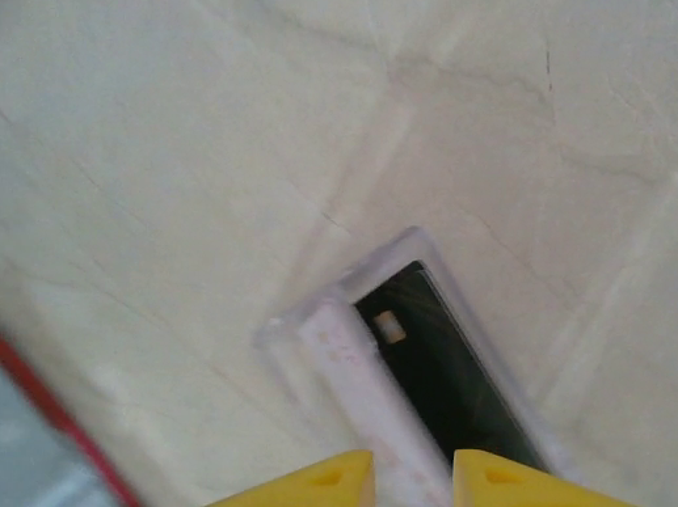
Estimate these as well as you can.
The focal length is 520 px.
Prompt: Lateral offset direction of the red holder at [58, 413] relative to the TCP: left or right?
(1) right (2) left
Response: (2) left

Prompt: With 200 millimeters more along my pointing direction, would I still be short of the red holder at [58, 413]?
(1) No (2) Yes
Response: (1) No

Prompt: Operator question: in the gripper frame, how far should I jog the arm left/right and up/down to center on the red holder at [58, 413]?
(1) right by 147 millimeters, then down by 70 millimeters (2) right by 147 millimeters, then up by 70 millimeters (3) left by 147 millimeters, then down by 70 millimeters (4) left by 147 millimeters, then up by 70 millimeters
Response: (3) left by 147 millimeters, then down by 70 millimeters

